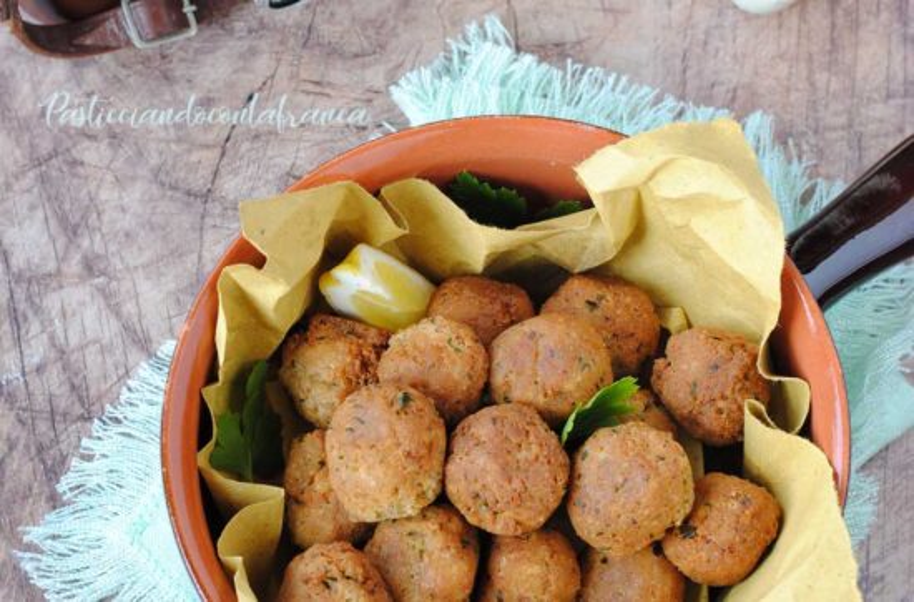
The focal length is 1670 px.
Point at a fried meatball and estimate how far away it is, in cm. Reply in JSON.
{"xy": [386, 453], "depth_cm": 49.8}
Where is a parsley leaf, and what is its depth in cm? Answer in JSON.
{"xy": [501, 203], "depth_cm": 56.5}
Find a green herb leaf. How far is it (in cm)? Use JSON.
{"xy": [250, 433], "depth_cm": 53.6}
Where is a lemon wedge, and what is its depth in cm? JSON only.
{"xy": [376, 288], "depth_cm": 54.8}
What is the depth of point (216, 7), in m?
0.671
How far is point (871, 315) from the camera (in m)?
0.626
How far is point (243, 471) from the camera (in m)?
0.532
